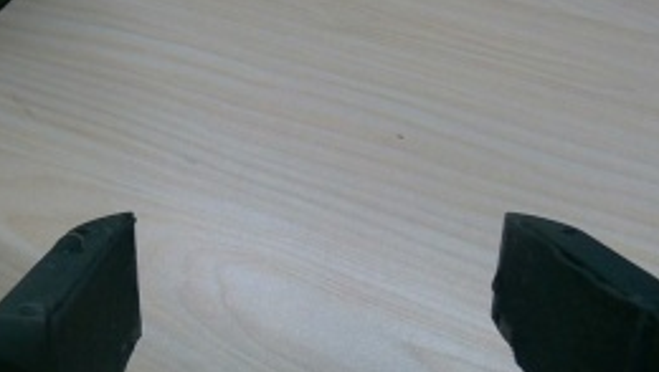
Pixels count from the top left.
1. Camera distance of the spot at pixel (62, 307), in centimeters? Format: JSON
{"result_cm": 6.5}
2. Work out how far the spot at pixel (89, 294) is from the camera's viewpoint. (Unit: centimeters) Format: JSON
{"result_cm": 7.3}
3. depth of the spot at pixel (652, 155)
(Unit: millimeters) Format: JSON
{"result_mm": 253}
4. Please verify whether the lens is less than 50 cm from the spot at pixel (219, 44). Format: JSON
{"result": true}
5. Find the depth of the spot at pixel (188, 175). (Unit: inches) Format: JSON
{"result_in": 8.9}
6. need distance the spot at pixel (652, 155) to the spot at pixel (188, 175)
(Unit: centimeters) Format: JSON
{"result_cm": 19.9}
